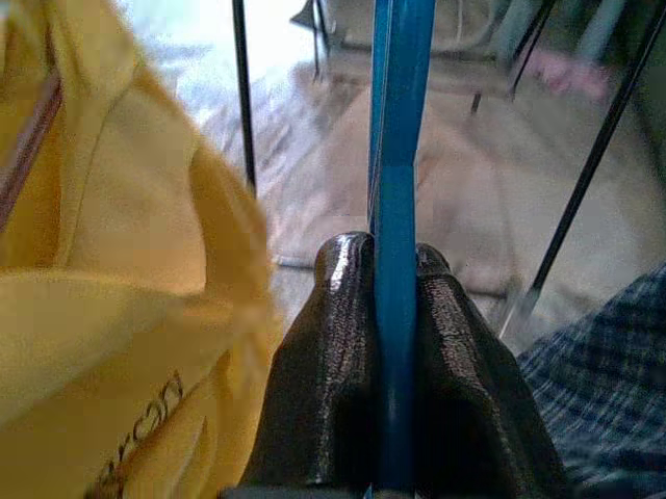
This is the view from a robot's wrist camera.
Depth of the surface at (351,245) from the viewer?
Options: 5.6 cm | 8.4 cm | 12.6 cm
8.4 cm
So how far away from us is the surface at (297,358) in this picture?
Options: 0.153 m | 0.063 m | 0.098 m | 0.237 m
0.063 m
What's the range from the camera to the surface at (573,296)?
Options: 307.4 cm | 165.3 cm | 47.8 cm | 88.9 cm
88.9 cm
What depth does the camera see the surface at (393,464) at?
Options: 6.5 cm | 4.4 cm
6.5 cm
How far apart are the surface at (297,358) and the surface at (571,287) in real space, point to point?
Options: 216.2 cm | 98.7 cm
98.7 cm
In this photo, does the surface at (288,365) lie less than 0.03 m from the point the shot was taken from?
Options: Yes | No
No
